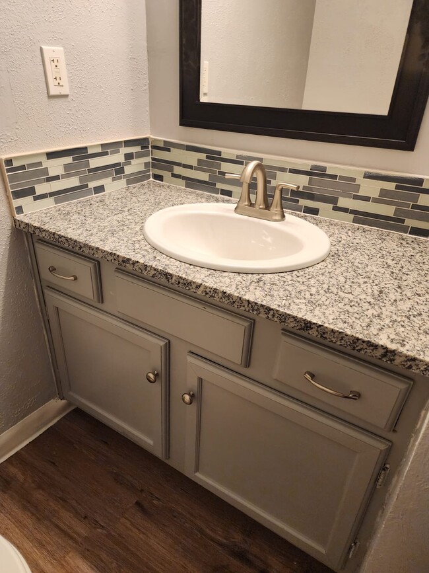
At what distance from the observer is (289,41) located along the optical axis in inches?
40.1

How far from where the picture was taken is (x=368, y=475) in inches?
29.5

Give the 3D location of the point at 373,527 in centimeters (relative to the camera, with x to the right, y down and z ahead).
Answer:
(34, 51, 79)

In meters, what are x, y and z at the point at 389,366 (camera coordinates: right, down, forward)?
(0.31, 0.14, 0.66)

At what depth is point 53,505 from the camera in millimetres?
1170

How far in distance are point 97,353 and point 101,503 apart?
0.48 meters

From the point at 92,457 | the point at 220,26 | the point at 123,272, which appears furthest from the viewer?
the point at 92,457

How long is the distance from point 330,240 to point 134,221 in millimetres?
546

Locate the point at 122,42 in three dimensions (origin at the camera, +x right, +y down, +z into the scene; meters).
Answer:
(-0.29, -0.77, 1.18)

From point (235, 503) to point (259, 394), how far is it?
418 millimetres

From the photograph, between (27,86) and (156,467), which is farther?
(156,467)

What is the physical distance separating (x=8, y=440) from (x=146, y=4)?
1.51m

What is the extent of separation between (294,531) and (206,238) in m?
0.83

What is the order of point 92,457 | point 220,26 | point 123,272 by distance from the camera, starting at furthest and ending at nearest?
point 92,457
point 220,26
point 123,272

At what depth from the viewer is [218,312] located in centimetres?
81

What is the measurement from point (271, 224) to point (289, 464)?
62cm

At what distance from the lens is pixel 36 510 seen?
115cm

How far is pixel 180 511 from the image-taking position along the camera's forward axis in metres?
1.18

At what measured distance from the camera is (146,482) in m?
1.25

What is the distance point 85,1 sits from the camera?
1042mm

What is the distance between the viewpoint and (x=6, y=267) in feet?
3.64

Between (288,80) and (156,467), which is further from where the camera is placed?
(156,467)
